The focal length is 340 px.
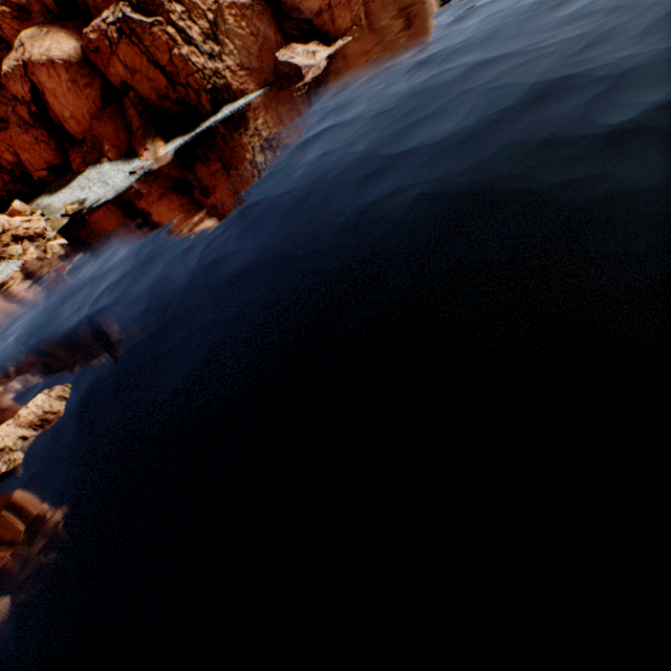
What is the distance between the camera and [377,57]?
109ft

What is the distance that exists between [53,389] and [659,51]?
104 ft

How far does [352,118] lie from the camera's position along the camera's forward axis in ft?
81.2

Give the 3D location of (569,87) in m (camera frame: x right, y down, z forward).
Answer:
(10.93, -11.57, 15.65)

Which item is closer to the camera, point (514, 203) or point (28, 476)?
point (514, 203)

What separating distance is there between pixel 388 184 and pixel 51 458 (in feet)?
62.1

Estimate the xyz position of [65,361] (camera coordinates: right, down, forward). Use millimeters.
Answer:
(-14698, 1398, 18266)

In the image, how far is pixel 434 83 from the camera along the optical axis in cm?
2283

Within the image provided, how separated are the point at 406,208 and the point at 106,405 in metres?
15.4

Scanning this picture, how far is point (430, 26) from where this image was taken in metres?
32.9

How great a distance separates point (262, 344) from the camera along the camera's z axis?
499 inches

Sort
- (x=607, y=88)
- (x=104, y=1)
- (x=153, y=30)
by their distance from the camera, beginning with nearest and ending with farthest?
(x=607, y=88) → (x=153, y=30) → (x=104, y=1)

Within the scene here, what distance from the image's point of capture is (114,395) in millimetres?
14398

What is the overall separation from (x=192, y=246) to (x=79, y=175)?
45077 mm

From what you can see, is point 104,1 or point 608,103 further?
point 104,1

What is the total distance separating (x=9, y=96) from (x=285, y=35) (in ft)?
145

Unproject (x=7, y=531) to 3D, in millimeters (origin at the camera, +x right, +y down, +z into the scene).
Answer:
(-11490, 6857, 11766)

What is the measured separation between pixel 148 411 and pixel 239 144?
2992 centimetres

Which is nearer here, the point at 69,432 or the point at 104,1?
the point at 69,432

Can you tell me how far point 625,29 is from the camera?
17.1 metres

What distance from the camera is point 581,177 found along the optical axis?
1164cm

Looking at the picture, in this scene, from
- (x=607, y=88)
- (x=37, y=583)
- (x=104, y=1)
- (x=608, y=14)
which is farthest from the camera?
(x=104, y=1)

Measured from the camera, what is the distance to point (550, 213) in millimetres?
11109
